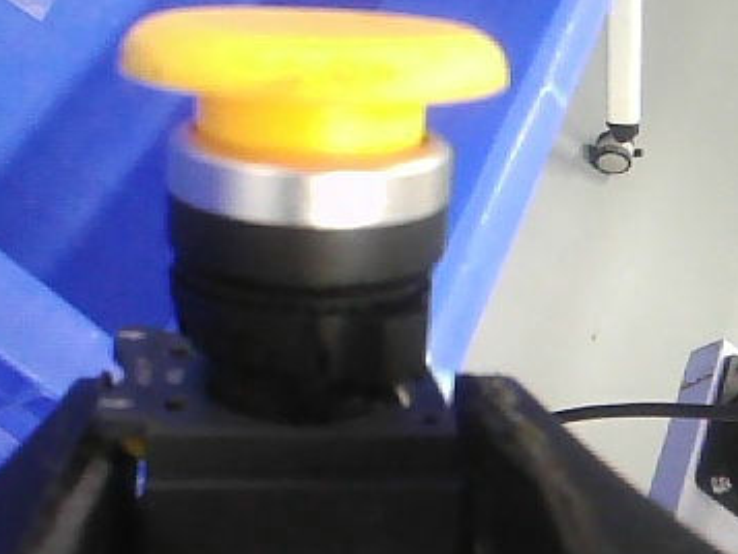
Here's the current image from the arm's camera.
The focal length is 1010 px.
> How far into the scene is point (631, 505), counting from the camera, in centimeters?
9.2 cm
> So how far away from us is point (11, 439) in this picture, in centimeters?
22.3 cm
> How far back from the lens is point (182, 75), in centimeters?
9.7 cm
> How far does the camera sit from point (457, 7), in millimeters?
379 mm
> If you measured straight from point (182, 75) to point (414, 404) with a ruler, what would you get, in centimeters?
4.4 cm
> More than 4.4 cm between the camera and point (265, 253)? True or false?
true
